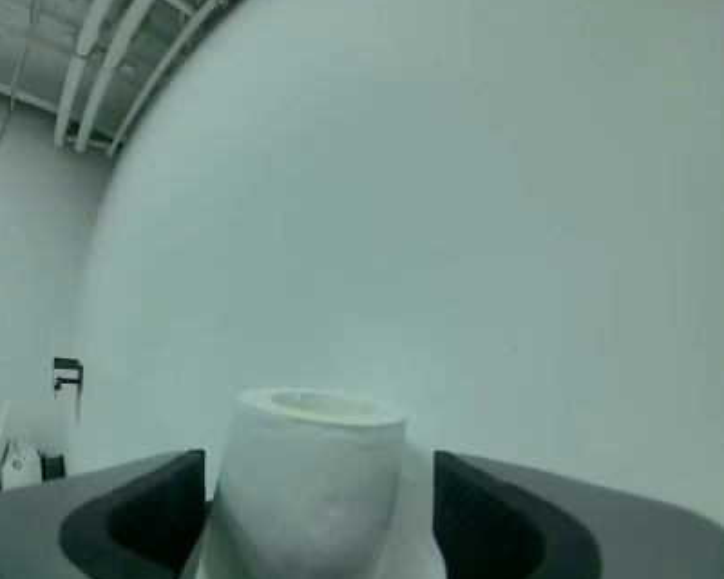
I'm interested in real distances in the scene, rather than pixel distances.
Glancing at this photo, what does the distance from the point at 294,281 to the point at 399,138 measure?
0.375 feet

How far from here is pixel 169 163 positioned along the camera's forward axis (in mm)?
462

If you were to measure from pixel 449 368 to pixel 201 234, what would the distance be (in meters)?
0.290

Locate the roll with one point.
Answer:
[306,525]

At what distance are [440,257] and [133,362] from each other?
45.0 centimetres

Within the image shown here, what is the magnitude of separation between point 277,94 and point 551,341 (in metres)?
0.342

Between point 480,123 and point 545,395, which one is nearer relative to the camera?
point 545,395

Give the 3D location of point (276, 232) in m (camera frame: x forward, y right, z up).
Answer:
(0.203, -0.065, 0.045)

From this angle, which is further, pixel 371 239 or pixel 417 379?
pixel 371 239

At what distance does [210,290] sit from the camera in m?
0.236

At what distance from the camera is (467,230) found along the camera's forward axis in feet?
0.424

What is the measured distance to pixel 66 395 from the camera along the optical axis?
81.4 cm

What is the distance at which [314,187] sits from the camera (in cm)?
19.5

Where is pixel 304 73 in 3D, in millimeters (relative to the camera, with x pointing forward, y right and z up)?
(258, -53, 238)

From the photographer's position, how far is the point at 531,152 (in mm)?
122

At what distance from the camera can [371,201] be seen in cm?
16.3

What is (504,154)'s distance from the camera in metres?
0.129

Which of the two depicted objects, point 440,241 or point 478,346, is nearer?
point 478,346
